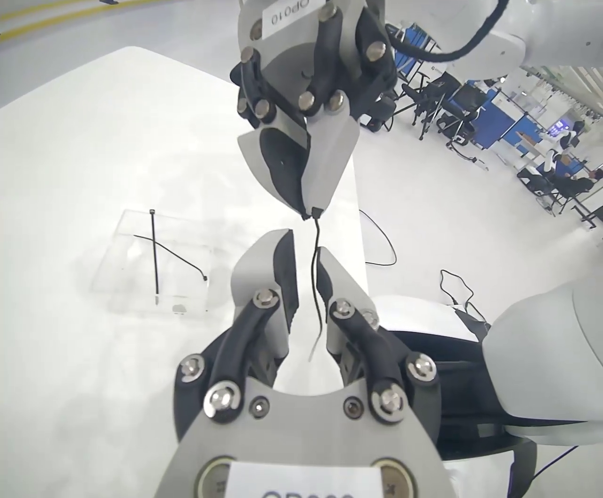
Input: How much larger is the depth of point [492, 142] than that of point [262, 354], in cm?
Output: 365
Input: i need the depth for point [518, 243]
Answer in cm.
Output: 228
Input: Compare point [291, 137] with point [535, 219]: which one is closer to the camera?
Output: point [291, 137]
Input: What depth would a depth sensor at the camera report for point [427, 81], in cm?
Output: 291
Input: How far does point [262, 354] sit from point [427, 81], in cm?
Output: 399
